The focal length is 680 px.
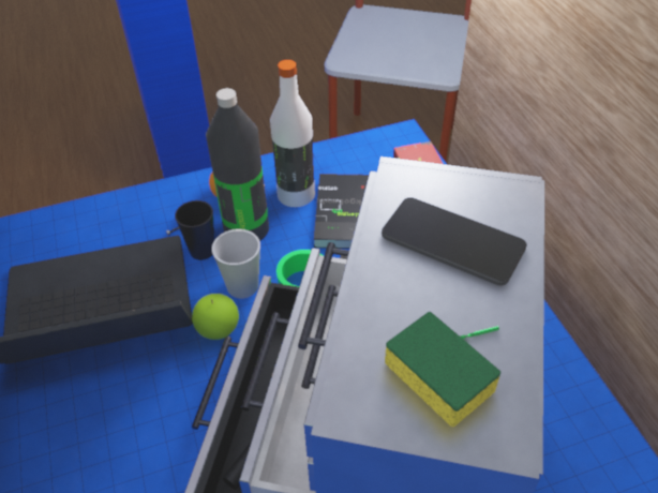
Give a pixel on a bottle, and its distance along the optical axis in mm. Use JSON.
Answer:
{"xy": [237, 167], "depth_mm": 1150}

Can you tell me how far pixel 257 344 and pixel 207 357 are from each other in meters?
0.10

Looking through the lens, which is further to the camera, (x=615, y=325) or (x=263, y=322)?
(x=615, y=325)

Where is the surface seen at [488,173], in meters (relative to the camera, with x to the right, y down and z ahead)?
(0.207, -0.095, 0.890)

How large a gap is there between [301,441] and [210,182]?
605 mm

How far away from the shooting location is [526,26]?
122.5cm

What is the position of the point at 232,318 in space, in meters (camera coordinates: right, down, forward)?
(-0.158, 0.118, 1.114)

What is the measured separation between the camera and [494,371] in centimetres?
64.8

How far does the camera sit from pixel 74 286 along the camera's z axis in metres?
1.22

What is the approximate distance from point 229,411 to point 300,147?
507 millimetres

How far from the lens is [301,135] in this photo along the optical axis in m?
1.24

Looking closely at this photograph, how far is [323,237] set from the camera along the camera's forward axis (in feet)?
4.17

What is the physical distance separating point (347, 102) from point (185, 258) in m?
1.67

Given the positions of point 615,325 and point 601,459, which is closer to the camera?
point 601,459

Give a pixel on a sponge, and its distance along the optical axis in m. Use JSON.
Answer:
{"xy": [442, 368], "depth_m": 0.651}

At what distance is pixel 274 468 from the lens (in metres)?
0.89

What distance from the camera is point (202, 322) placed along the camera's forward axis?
3.618 ft

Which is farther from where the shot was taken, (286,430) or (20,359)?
(20,359)

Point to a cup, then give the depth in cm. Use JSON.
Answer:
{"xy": [235, 252], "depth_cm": 120.4}

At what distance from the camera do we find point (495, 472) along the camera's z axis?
62.2 cm
